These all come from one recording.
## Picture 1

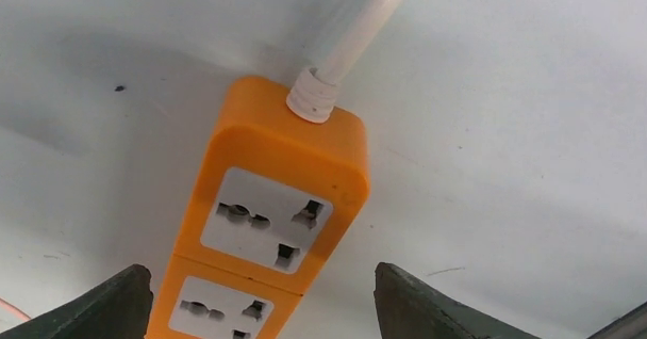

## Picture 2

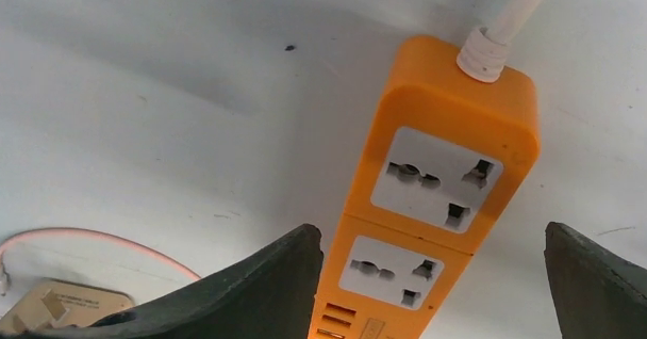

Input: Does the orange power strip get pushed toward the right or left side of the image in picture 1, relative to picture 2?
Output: left
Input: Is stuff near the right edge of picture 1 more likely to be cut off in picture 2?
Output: yes
